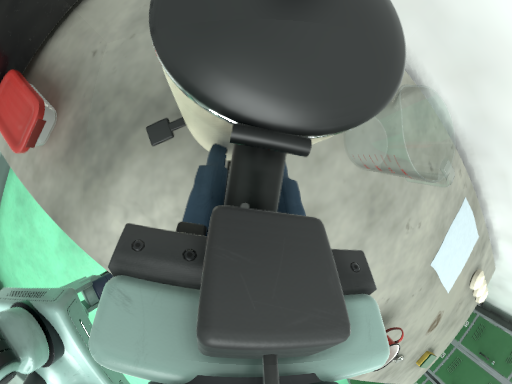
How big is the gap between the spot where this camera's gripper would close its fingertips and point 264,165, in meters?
0.072

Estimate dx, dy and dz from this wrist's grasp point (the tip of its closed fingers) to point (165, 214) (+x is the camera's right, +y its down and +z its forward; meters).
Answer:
(-0.126, 0.053, 0.149)

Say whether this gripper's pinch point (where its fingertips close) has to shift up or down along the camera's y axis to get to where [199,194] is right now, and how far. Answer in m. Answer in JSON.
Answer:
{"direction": "down", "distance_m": 0.021}

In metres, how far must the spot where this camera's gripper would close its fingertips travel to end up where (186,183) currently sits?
0.175

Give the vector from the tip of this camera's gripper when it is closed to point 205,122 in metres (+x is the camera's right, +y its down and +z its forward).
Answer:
(-0.016, -0.013, -0.060)

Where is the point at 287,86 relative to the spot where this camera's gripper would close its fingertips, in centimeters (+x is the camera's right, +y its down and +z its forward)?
(1.8, -1.5, -9.0)

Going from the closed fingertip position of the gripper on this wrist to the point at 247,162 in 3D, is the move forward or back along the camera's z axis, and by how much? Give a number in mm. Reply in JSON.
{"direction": "back", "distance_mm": 70}

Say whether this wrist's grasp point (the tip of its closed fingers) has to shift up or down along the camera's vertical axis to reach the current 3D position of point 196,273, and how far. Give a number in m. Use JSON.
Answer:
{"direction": "down", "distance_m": 0.044}

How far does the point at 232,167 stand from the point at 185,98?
3.6 centimetres

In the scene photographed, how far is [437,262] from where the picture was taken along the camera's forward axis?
414mm

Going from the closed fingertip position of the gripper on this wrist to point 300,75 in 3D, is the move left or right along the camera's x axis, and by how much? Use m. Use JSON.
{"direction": "right", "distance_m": 0.023}

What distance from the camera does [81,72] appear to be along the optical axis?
25.2cm

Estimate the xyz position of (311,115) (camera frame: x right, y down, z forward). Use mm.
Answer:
(19, -26, 71)

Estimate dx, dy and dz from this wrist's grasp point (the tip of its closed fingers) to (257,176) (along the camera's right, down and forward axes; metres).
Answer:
(0.008, 0.014, -0.071)

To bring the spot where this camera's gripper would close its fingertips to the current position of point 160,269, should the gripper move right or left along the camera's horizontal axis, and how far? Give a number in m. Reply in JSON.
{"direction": "left", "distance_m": 0.021}

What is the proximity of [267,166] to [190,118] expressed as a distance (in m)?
0.061

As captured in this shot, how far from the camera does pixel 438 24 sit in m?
0.206

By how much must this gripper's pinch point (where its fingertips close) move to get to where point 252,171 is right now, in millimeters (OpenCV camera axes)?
(6, 12, -71)

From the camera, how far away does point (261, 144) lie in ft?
0.240
